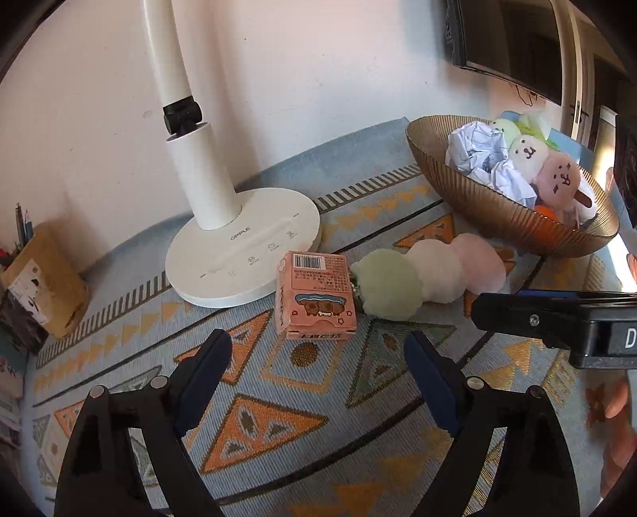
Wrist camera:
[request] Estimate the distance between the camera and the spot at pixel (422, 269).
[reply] 14.7 centimeters
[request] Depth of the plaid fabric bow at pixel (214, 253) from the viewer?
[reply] I can't answer that: there isn't a plaid fabric bow in the photo.
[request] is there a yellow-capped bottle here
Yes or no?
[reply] No
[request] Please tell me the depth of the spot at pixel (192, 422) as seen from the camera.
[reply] 6.3 centimeters
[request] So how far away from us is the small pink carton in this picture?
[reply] 14.1 centimeters
